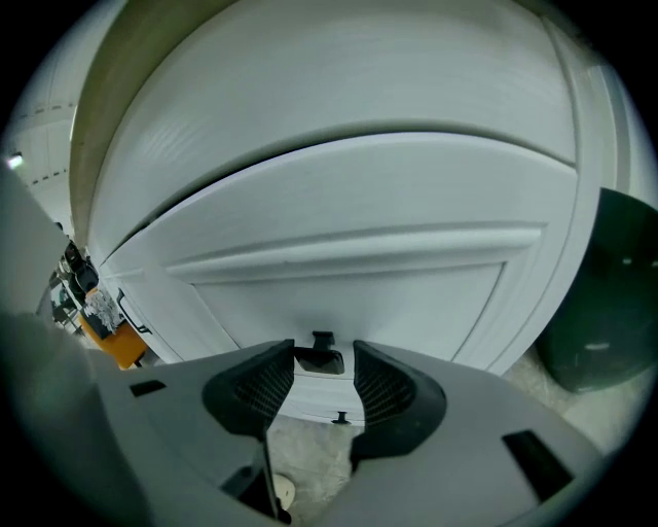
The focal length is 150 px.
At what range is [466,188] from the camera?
0.129 feet

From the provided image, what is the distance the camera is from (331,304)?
0.09m

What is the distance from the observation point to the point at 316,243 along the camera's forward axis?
62 millimetres
